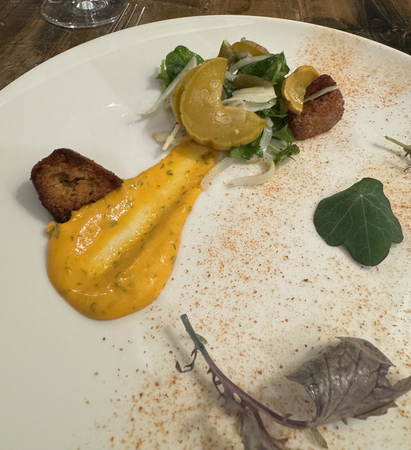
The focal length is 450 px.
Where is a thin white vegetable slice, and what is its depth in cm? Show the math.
Pixel: (170, 87)
Edge pixels: (145, 115), (196, 59)
Span in pixels = sqrt((196 - 145)**2 + (115 - 59)**2) = 76 px
Real span ~ 4.5 cm
Distance from the camera = focal length * real span / span in pixels = 450 * 4.5 / 76 = 26.6 cm
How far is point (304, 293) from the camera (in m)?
0.215
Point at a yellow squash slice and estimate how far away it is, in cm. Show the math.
Pixel: (213, 110)
Edge pixels: (192, 74), (238, 146)
Span in pixels = sqrt((238 - 192)**2 + (146 - 74)**2) = 85 px
Real span ~ 4.8 cm
Distance from the camera = focal length * real span / span in pixels = 450 * 4.8 / 85 = 25.4 cm
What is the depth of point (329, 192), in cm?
25.1
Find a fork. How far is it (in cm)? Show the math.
Pixel: (127, 19)
Edge pixels: (107, 33), (145, 6)
Span in pixels = sqrt((145 - 107)**2 + (33 - 6)**2) = 47 px
Real span ~ 3.6 cm
Distance from the camera = focal length * real span / span in pixels = 450 * 3.6 / 47 = 34.5 cm
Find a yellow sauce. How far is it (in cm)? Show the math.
Pixel: (128, 237)
Edge pixels: (68, 302), (208, 147)
Span in pixels = sqrt((208 - 68)**2 + (302 - 147)**2) = 209 px
Real span ~ 10.3 cm
Distance from the camera = focal length * real span / span in pixels = 450 * 10.3 / 209 = 22.2 cm
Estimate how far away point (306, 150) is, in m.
0.271
